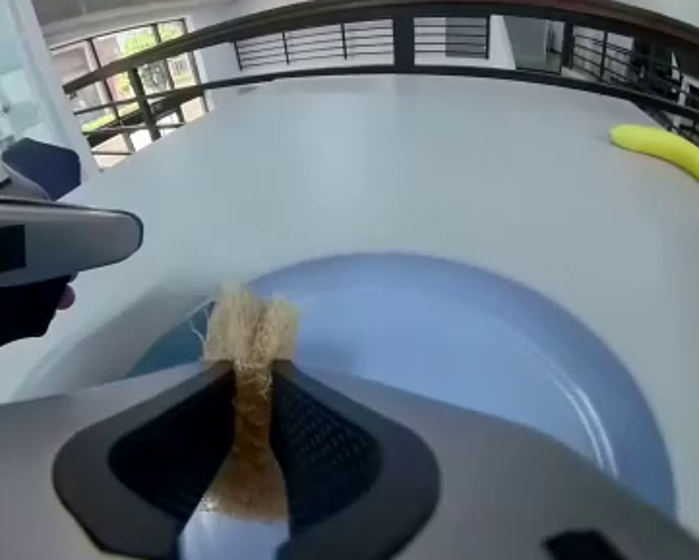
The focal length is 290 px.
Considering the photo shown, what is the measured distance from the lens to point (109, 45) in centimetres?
306.9

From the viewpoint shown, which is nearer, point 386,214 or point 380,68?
point 386,214

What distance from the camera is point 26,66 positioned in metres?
0.776

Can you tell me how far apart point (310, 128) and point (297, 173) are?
151mm

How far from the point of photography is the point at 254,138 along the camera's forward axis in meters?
0.414

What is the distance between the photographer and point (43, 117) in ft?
3.579

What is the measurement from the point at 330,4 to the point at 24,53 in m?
2.016

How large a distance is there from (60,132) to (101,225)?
94.43 inches

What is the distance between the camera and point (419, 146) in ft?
1.191

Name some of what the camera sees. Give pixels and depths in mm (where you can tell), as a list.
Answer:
- plate [492, 349]
- thin tan sponge [248, 345]: 113 mm

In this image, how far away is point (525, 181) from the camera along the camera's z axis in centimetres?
30.3

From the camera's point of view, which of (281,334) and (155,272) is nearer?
(281,334)

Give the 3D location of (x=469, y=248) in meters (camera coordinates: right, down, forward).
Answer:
(0.095, -0.022, 0.236)

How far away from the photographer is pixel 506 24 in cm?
341.7

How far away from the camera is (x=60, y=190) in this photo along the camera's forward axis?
2.532ft

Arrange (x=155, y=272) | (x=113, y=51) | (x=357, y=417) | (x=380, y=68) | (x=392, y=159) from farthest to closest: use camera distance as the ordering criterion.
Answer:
(x=113, y=51) > (x=380, y=68) > (x=392, y=159) > (x=155, y=272) > (x=357, y=417)

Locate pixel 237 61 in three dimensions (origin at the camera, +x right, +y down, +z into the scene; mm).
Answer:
(-2361, -5078, 5221)

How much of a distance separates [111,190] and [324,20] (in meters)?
0.838
